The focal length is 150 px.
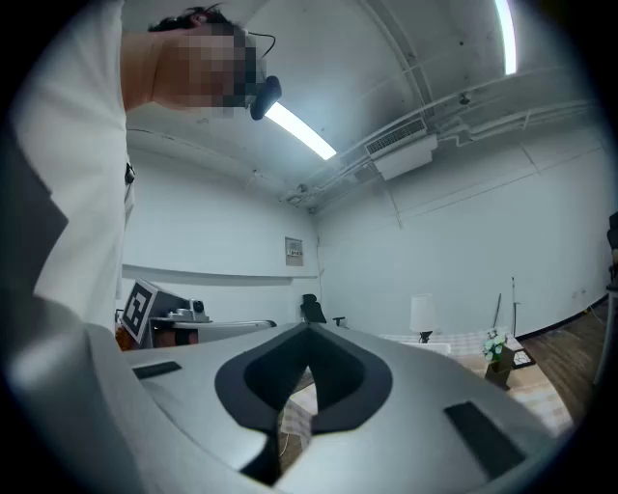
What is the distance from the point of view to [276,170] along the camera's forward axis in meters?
2.249

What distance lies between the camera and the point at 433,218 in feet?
5.528

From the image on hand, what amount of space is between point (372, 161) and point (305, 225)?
5.694 feet

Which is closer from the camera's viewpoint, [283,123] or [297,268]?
[283,123]

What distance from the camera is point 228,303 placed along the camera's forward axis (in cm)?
171.4

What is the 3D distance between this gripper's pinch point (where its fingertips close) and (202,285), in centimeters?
198.3

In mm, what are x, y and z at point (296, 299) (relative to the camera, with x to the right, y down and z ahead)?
(-181, 962, 2482)

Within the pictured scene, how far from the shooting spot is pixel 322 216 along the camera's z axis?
318.5 centimetres

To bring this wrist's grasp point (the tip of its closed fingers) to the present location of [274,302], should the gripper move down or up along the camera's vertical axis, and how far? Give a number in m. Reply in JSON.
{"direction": "down", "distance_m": 0.851}

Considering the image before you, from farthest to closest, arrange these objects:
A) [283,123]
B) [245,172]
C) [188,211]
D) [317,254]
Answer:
[317,254]
[245,172]
[188,211]
[283,123]

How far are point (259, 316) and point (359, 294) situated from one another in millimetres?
1650

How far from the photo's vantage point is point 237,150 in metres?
1.762

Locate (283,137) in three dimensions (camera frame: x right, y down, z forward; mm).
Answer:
(-325, -1478, 1714)

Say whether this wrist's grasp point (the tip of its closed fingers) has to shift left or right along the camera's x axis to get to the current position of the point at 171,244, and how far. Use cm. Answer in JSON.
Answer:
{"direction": "left", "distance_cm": 158.9}

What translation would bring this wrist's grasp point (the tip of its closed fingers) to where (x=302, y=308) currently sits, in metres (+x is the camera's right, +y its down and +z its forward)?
(-0.069, 1.022, 2.259)

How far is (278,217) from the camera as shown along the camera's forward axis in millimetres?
2587

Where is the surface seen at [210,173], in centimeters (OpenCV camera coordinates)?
(-147.1, -110.6, 185.9)

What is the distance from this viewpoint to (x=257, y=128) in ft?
5.026

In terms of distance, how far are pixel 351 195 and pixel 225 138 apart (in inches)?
91.86

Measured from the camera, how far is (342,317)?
2.313 m

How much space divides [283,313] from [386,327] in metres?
1.658

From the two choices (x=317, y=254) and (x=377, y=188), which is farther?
(x=317, y=254)

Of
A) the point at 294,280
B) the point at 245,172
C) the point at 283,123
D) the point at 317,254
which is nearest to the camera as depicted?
the point at 283,123

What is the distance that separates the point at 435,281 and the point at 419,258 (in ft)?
1.294

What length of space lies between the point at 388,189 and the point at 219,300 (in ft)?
10.032

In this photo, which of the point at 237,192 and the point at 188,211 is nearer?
the point at 188,211

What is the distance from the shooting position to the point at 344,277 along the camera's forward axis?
2.593 m
